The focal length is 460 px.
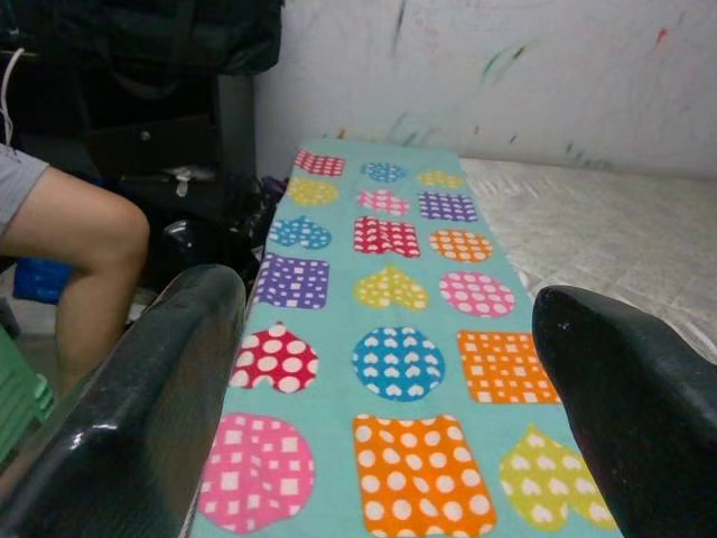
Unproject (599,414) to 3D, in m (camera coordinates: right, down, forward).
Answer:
(0.040, 0.025, 0.077)

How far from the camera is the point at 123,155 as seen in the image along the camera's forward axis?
3.393 feet

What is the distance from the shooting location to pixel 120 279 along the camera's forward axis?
77.9 centimetres

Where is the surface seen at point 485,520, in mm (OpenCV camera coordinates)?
(121, 254, 458)

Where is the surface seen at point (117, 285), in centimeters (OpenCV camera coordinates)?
(-42.4, 3.0, 77.9)

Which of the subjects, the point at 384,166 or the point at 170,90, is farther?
the point at 384,166

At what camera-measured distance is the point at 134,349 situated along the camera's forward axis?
65 millimetres

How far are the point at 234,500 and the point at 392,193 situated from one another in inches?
31.49

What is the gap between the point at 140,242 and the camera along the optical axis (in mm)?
773

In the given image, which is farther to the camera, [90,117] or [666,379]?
[90,117]

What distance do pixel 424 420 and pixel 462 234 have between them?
0.507 metres

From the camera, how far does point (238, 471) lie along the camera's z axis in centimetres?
47.8

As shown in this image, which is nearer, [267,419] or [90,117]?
[267,419]

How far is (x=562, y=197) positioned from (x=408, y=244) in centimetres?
56.2

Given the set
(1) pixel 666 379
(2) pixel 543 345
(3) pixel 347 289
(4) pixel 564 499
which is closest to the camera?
(1) pixel 666 379

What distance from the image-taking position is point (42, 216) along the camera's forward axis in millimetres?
693

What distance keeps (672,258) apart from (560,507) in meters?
0.743

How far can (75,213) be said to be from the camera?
28.29 inches

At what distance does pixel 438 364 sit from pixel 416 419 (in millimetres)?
106

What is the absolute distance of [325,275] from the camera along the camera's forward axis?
31.51 inches

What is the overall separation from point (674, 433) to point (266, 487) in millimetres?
475

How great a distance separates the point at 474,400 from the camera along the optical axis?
23.40 inches

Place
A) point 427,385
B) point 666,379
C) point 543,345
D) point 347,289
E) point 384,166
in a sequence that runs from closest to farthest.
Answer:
point 666,379 < point 543,345 < point 427,385 < point 347,289 < point 384,166
